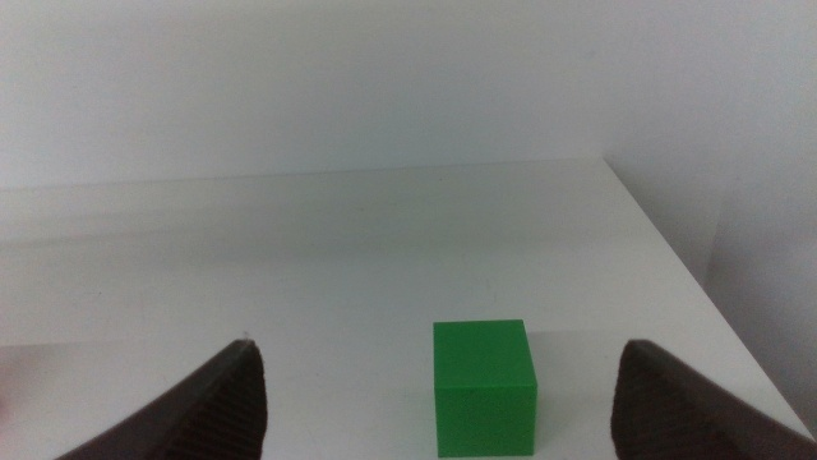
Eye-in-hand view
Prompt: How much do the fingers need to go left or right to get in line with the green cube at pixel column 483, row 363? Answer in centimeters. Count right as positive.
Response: 3.1

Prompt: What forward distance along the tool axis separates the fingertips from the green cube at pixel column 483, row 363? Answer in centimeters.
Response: 15.6

